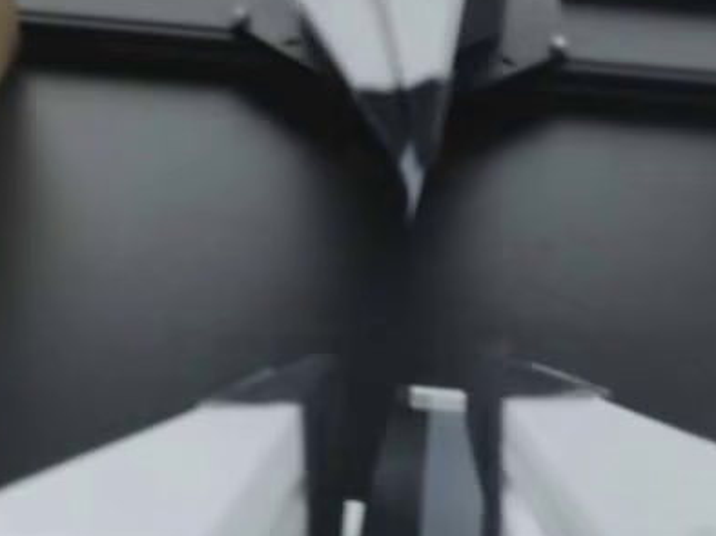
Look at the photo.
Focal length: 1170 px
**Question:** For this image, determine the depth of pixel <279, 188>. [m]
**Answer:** It's roughly 0.597 m from the lens.

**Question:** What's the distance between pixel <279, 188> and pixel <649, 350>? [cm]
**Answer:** I get 20.5 cm.

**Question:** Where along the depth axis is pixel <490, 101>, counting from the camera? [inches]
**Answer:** That's 26.2 in.

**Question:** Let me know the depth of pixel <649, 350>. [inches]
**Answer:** About 20.1 in from the camera.

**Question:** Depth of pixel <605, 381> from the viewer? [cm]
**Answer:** Roughly 49.3 cm.

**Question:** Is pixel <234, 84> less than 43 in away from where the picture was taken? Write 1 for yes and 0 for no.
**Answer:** 1

